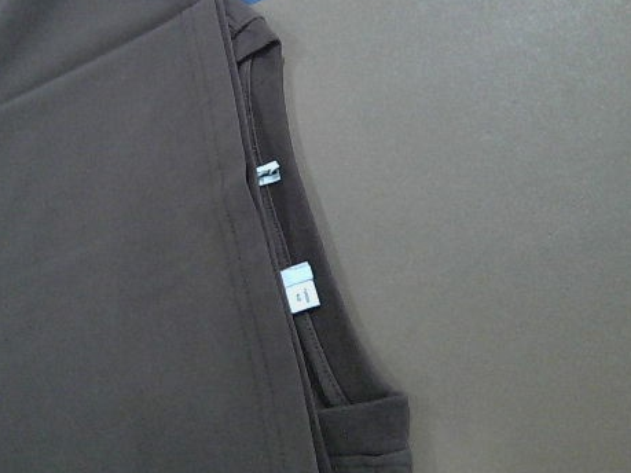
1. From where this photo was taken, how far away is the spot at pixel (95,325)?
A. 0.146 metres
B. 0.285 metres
B
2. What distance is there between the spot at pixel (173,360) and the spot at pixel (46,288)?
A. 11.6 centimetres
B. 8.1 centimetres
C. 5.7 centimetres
B
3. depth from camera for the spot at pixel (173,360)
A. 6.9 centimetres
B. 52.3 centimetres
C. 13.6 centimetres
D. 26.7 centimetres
D
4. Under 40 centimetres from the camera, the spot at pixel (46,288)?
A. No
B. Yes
B
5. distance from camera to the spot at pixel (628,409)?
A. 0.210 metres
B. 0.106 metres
A
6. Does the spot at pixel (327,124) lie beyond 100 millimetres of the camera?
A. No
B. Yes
B
